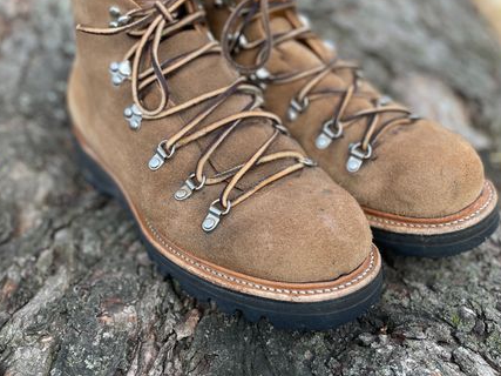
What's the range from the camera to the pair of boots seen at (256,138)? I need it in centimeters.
68.5
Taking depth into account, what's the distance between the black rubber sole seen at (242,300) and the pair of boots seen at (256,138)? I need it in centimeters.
12.4
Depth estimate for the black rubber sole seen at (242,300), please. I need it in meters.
0.631
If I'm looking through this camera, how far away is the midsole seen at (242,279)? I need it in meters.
0.634
